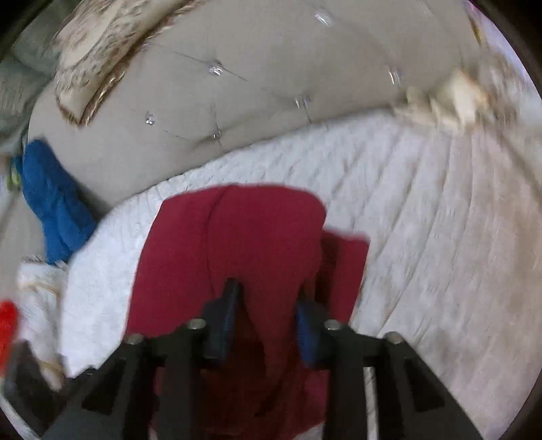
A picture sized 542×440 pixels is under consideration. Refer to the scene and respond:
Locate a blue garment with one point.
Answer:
(50,202)

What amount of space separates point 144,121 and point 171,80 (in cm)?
10.3

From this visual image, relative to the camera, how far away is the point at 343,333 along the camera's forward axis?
0.236ft

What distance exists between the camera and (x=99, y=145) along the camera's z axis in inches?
13.76

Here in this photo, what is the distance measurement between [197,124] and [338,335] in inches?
13.25

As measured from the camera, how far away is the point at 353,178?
0.201m

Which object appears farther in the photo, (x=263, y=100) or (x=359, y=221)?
(x=263, y=100)

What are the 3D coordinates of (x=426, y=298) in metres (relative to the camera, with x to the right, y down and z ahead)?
(0.122, 0.050, 0.115)

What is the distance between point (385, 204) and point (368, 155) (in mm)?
75

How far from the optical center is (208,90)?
242 mm

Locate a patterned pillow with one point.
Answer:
[101,50]

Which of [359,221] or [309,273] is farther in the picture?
[359,221]

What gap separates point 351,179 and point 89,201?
0.766 meters

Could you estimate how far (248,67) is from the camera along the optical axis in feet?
0.694

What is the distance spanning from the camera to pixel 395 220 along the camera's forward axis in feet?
0.517

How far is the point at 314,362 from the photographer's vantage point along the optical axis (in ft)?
0.215

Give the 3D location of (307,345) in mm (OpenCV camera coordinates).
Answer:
(18, 45, 73)

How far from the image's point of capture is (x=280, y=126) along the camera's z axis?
295mm

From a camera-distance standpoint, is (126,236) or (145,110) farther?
(126,236)
